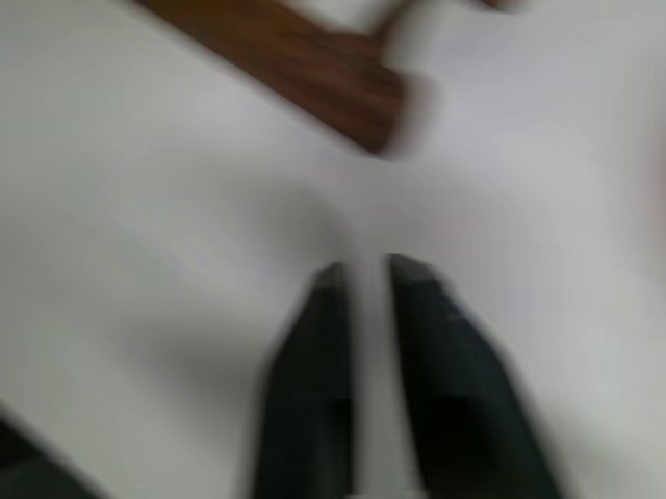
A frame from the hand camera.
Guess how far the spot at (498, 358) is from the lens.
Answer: Approx. 6.6 centimeters.
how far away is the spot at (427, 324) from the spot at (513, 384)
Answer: Approx. 1.6 centimeters.
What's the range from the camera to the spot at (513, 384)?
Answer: Approx. 6.4 centimeters.
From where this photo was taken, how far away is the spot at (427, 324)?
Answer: Approx. 6.9 centimeters.
